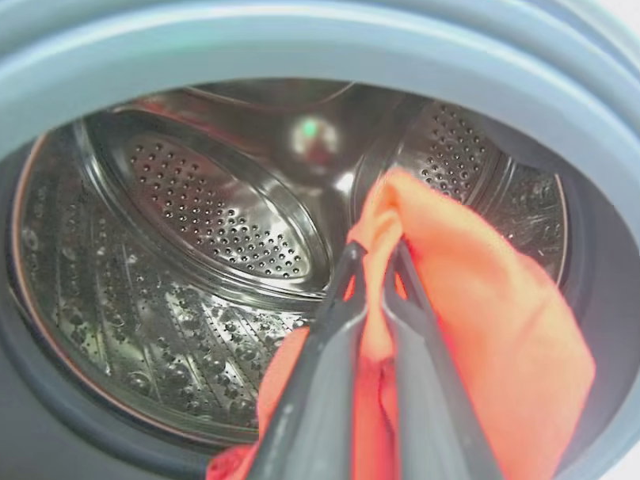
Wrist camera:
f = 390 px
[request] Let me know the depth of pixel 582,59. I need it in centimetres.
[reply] 8.7 cm
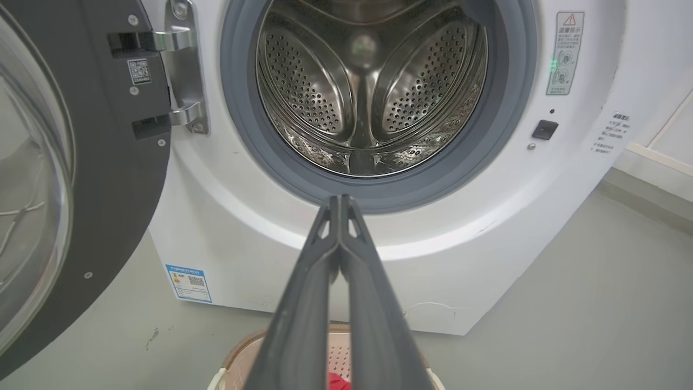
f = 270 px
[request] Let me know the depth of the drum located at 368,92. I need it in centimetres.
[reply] 66.1 cm
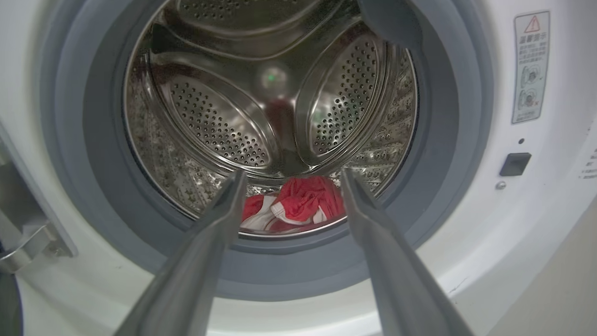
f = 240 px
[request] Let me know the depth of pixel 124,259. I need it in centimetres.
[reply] 22.7 cm
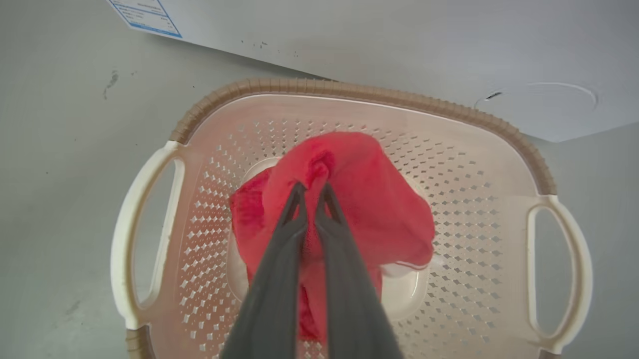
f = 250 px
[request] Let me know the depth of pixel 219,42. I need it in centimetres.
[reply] 29.7 cm
